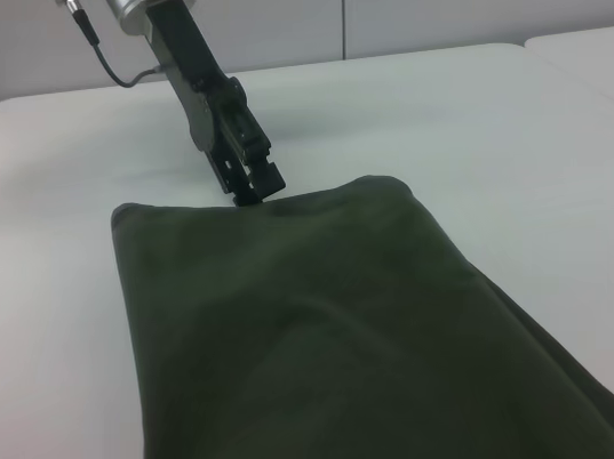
- Can you tell how far the spot at pixel (x=460, y=170) is from the camera?
[a] 122 mm
[b] 338 mm
[c] 561 mm
[d] 203 mm
- c
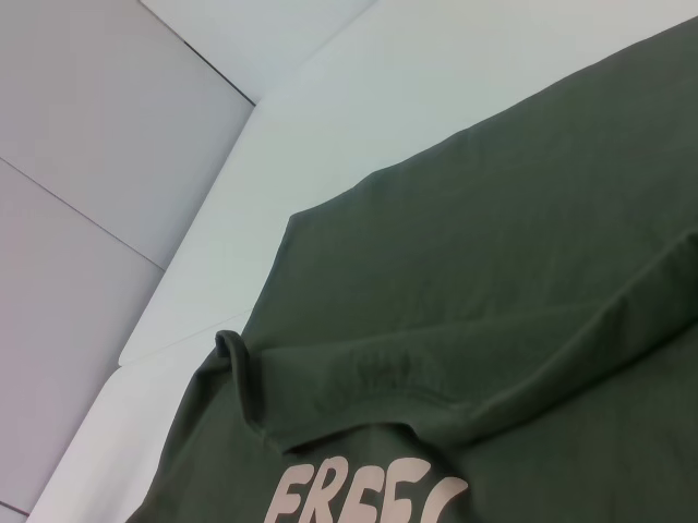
- Can you tell how far the spot at pixel (x=149, y=76) is from the camera?
[a] 1113 mm
[b] 2440 mm
[c] 5348 mm
- a
